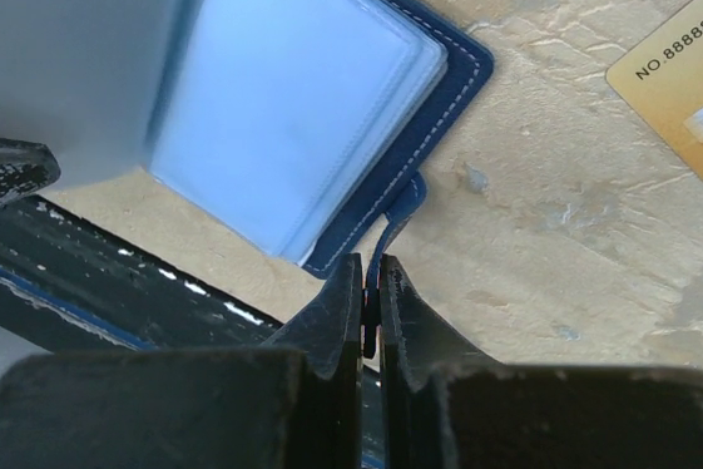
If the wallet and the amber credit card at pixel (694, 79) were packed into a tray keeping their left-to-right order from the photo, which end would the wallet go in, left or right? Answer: left
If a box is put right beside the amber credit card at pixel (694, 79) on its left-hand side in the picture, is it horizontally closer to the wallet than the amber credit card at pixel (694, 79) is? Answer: yes
